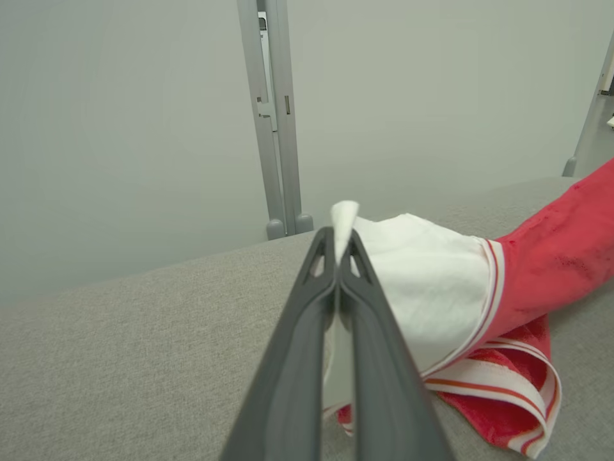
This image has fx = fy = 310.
Estimate the distance between the camera and the spot at (371, 333). I need it in cm. Tell me briefly.
Close to 6.6 centimeters.

Of the spot at (127, 324) and the spot at (59, 216), which lies nearer to the camera? Tell me briefly.
Should be the spot at (127, 324).

Could you estimate how far the spot at (320, 104) is from the camera, in cm? Tell me briefly.
Around 62.2 centimeters.

Tell me how far it is between the spot at (84, 17) and the spot at (371, 333). I need it in cm. Tell me briefly.
Around 61.4 centimeters.

Compare the depth of the spot at (84, 17) and the spot at (577, 235); which is closer to the camera? Answer in a sentence.
I'd say the spot at (577, 235).

What depth does the camera see the spot at (252, 353) at, in cm? Tell me briefly.
Looks like 25.3 centimeters.

What's the as-the-crow-flies distance from the spot at (252, 353) to the spot at (320, 104), in cm? Tell me briefly.
Looks like 51.6 centimeters.

